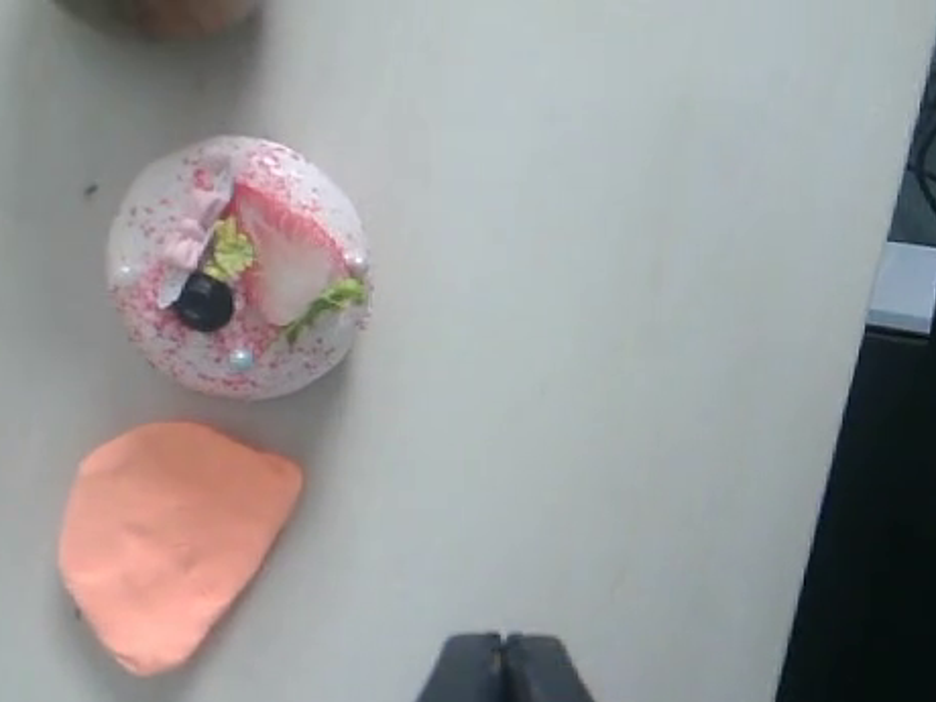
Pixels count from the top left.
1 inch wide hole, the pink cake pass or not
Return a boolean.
false

